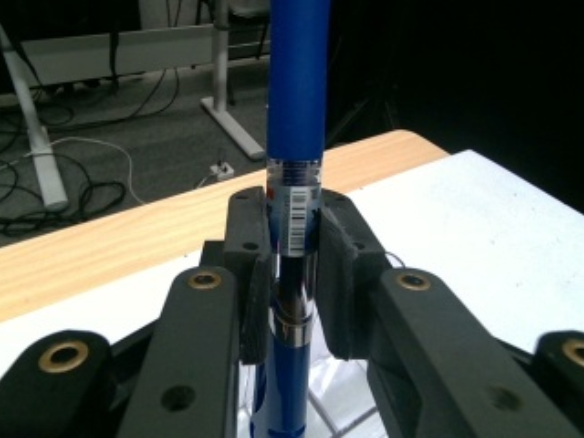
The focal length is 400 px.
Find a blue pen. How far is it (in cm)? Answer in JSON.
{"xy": [272, 404], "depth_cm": 11.8}
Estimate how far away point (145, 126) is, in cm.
170.4
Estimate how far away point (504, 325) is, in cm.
30.9
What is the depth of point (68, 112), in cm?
173.5
